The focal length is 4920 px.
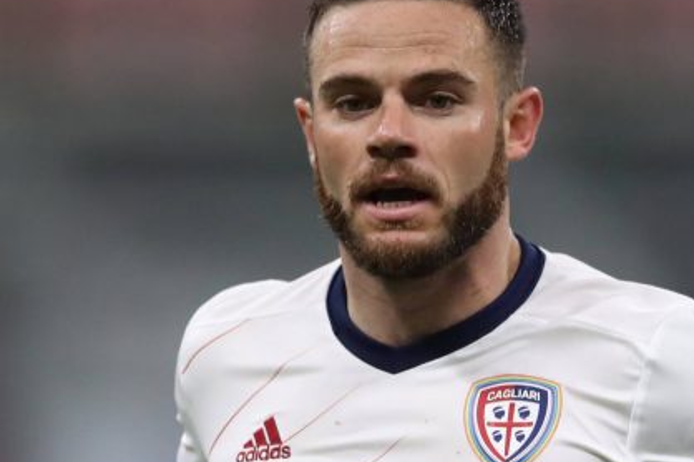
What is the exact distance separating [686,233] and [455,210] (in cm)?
2026

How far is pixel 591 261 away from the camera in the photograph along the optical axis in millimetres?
27646

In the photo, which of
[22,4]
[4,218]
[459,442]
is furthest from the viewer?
[22,4]

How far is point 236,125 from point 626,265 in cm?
257

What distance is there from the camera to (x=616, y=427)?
324 inches

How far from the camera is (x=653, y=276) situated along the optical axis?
2784 centimetres

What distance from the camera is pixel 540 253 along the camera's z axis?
8886 mm

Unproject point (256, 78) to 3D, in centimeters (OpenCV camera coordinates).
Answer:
(-55, -93, 3006)

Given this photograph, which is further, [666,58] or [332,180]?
[666,58]

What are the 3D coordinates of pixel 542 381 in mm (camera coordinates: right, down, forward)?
(333, 256, 8396)

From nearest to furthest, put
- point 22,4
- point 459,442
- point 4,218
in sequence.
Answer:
point 459,442, point 4,218, point 22,4

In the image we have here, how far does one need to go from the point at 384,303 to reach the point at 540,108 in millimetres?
572

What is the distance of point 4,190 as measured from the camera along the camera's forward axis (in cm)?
2859

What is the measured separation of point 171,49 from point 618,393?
2399 centimetres

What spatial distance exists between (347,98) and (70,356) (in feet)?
71.0

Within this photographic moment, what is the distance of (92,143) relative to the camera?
2890 cm

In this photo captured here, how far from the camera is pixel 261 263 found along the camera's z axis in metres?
29.6

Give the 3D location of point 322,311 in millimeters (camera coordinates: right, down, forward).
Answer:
(-44, 148, 9029)

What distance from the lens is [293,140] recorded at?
1125 inches

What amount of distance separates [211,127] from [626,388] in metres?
20.8

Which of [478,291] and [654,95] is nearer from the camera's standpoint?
[478,291]

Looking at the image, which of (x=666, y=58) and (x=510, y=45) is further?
(x=666, y=58)

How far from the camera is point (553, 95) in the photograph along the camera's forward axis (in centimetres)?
2916
